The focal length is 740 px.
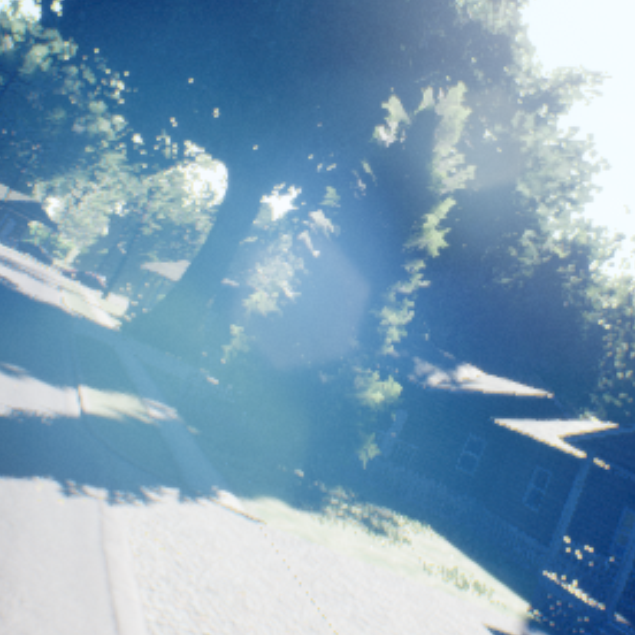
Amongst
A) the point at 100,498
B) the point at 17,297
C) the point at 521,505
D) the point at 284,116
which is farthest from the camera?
the point at 284,116

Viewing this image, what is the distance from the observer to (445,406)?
3259 centimetres

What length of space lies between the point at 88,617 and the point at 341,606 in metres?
5.59

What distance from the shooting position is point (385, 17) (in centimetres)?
3907

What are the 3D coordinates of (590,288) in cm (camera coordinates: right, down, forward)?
(2084, -233, 5407)

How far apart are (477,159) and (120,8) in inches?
950

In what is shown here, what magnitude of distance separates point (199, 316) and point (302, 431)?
93.4 feet

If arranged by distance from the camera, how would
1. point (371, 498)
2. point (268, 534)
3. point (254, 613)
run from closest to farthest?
point (254, 613)
point (268, 534)
point (371, 498)

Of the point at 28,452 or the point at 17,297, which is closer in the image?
the point at 28,452

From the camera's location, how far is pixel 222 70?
4186 cm

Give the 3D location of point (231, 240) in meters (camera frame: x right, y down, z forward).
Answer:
(-5.67, -5.62, 51.44)

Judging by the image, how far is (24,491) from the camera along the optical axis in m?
11.4

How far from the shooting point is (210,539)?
42.9 feet

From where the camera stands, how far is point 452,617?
621 inches

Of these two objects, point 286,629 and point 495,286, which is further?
point 495,286

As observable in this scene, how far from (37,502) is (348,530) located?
1017 cm

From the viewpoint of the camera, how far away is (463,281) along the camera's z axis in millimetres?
53962

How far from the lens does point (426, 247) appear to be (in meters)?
23.9

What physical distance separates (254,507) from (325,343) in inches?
282

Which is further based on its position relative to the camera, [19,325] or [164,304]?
[164,304]

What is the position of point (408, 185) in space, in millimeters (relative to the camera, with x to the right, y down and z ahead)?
(3108, -4506, 24023)

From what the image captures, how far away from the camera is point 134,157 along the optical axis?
4629cm

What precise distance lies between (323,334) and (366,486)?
30.1 feet
